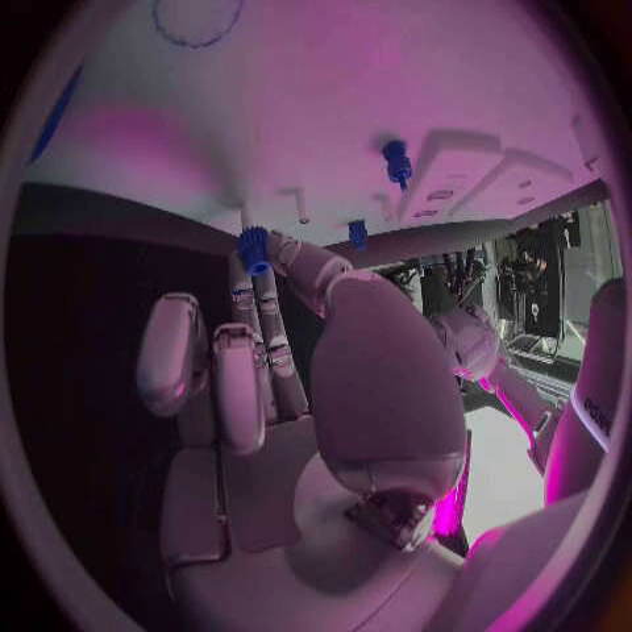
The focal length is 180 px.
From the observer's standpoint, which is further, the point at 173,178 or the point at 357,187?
the point at 357,187

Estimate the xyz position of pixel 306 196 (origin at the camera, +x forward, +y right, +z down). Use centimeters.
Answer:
(12.8, -0.4, -7.5)

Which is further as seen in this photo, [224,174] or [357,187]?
[357,187]

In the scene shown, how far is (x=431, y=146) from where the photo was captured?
0.233ft

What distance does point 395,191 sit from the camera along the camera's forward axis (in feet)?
0.421

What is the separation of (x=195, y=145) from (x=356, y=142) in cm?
8.4

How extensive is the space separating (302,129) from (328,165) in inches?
1.21

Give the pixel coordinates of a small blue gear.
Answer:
(252, 248)

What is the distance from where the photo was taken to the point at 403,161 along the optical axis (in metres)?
0.077

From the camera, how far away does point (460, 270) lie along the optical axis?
22.89 inches

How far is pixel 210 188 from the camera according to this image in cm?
9.4

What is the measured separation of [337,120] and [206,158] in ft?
0.227

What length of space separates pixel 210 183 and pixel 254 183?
0.029m

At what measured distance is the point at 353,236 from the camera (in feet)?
0.614

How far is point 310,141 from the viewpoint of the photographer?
7.8cm

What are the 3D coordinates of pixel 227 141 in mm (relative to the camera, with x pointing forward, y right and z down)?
(66, -41, -69)

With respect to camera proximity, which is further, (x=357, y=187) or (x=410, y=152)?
(x=357, y=187)

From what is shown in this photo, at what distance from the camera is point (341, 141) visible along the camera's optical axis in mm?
78
